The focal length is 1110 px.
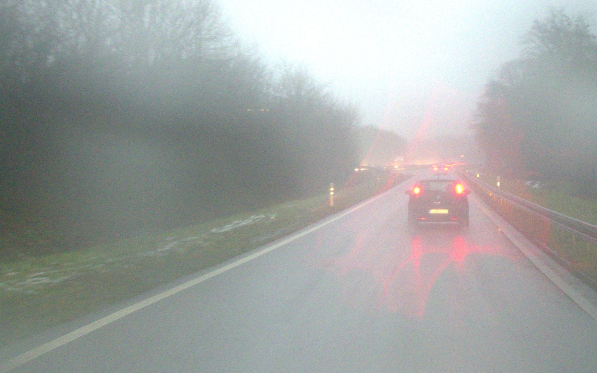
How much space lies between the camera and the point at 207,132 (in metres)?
45.3

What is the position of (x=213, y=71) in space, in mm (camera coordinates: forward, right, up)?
(45484, -3482, 4680)

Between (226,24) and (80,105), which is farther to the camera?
(226,24)

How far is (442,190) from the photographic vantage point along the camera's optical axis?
1160 inches

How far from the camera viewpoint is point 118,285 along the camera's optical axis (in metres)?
15.6

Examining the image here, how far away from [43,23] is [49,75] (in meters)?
1.47

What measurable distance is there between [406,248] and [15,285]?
15189 mm

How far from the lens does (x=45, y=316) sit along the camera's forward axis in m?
12.3

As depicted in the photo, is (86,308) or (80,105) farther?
(80,105)

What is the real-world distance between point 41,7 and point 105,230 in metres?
6.46

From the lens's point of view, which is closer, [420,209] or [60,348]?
[60,348]

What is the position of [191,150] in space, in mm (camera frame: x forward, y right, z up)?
(45508, -4366, 1469)

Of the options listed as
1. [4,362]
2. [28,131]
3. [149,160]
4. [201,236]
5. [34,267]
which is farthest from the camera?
[149,160]

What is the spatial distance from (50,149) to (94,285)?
14843 millimetres

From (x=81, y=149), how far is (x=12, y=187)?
5.27 metres

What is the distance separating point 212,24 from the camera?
45.4 meters

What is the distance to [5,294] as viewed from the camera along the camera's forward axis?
14.6 meters

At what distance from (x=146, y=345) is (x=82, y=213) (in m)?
23.3

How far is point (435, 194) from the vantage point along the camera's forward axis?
2966 cm

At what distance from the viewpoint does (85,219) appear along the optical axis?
3243 cm

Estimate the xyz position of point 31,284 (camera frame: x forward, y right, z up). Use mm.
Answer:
(16424, -3939, -1436)

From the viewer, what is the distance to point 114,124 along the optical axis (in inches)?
1282

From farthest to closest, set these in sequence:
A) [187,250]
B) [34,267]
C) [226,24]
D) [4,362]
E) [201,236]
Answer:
1. [226,24]
2. [201,236]
3. [187,250]
4. [34,267]
5. [4,362]
